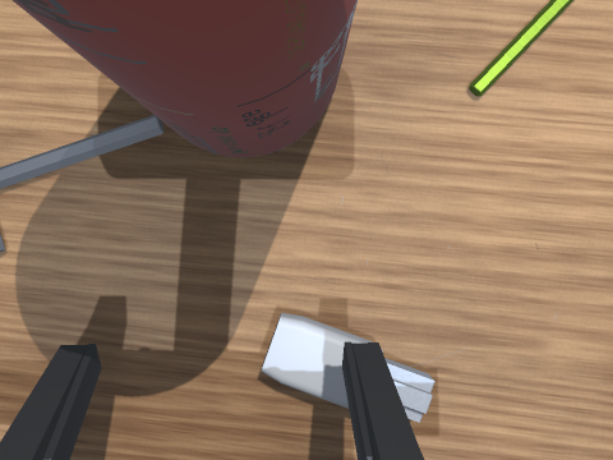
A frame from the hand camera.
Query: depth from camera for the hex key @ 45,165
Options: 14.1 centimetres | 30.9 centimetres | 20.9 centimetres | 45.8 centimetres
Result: 14.1 centimetres
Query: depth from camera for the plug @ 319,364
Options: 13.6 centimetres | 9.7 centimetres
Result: 13.6 centimetres
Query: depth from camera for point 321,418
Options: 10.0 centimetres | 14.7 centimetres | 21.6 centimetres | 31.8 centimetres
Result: 14.7 centimetres
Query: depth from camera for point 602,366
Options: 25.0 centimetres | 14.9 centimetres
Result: 14.9 centimetres
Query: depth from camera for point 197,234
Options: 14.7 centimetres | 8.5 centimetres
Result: 14.7 centimetres
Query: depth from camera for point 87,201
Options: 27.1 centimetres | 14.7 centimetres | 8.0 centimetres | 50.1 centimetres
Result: 14.7 centimetres
